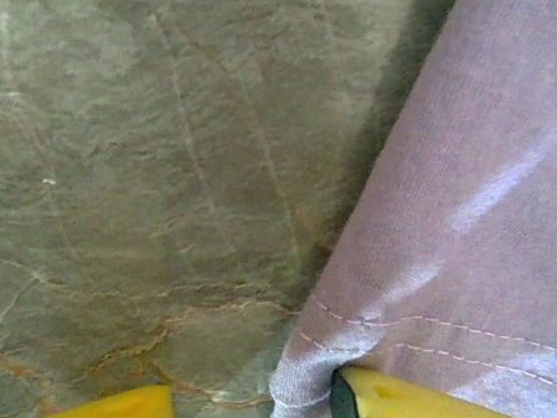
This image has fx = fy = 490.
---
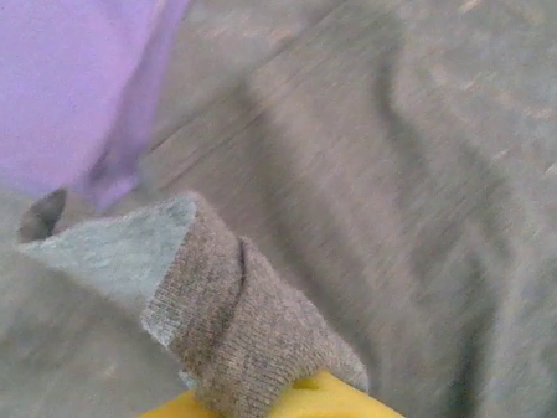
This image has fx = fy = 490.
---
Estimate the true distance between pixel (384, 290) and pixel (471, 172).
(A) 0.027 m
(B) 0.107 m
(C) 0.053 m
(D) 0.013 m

B

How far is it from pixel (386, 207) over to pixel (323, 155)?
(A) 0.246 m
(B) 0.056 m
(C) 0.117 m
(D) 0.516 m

B

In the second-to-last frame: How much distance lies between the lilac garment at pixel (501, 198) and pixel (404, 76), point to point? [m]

0.028 m

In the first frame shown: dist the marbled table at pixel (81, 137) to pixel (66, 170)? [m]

0.006 m

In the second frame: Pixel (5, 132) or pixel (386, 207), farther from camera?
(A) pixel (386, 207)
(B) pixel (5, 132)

A

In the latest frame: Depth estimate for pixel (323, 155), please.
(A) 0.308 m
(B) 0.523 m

A

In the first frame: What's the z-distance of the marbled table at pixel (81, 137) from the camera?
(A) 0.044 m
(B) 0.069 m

B

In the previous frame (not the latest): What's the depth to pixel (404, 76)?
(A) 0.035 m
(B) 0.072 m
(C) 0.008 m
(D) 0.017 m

B

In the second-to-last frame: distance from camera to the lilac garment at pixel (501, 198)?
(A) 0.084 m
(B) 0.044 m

A

